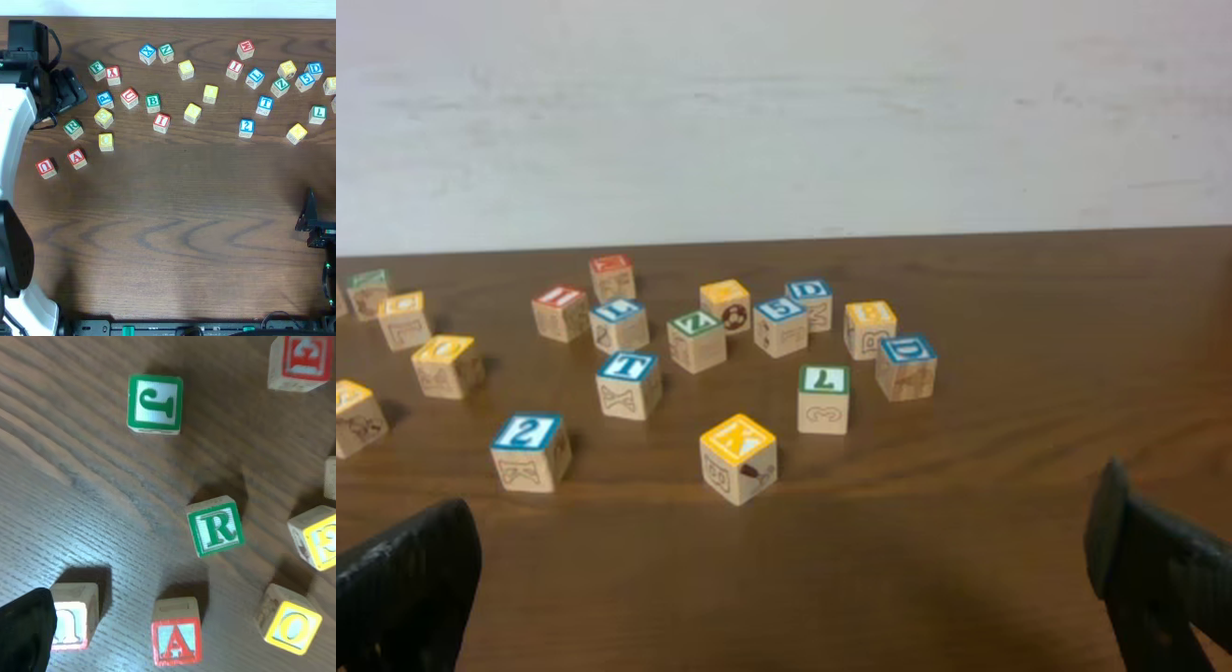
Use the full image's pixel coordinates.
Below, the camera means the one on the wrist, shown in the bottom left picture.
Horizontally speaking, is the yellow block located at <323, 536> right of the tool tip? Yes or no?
Yes
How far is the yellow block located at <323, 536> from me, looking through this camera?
206 millimetres
